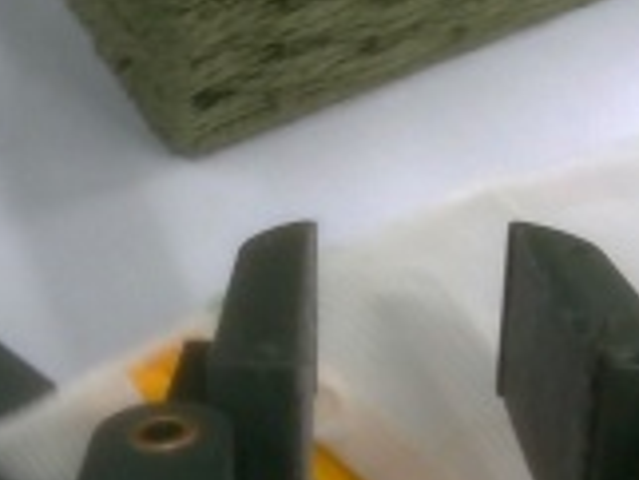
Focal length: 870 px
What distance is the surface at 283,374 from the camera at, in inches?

2.8

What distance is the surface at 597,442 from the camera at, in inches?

2.9

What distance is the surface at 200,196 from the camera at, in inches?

8.2

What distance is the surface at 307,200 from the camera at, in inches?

8.3

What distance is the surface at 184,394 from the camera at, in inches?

3.1

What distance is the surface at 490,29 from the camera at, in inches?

9.4

